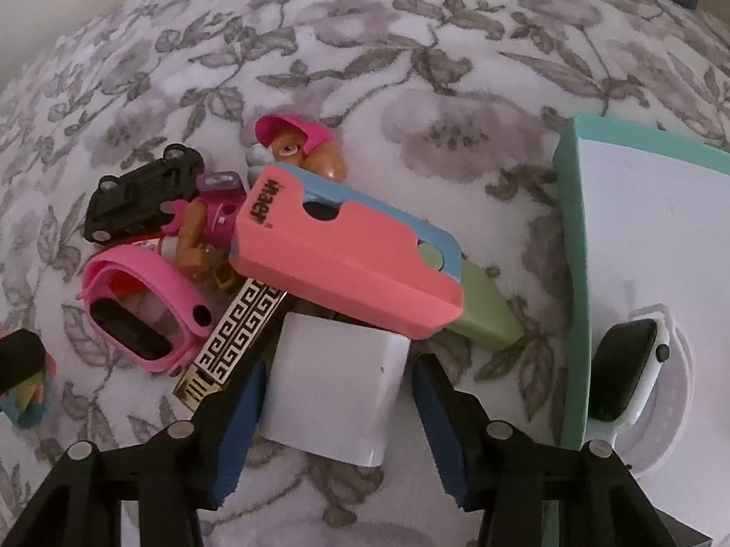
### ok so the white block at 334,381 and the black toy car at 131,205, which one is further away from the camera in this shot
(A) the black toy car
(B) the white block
(A)

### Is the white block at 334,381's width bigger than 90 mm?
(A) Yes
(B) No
(B)

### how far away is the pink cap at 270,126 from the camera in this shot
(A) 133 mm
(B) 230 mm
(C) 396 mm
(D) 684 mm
(A)

